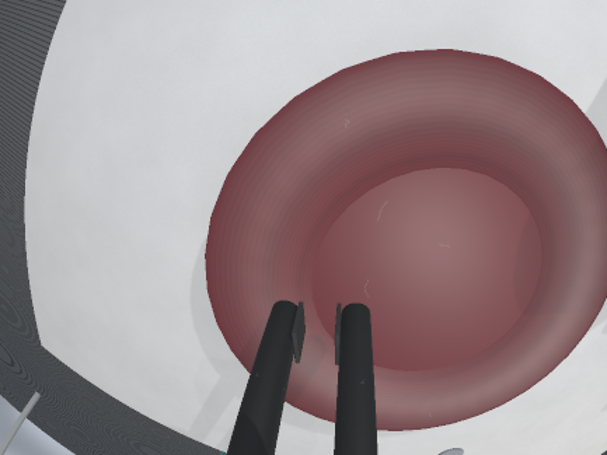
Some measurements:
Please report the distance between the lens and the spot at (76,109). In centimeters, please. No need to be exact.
11 cm
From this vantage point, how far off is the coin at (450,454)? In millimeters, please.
172 mm
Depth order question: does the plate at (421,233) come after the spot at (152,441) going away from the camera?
no
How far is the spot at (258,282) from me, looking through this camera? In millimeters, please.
112 mm
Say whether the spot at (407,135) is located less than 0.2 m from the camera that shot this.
yes
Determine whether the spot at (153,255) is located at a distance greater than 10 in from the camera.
no
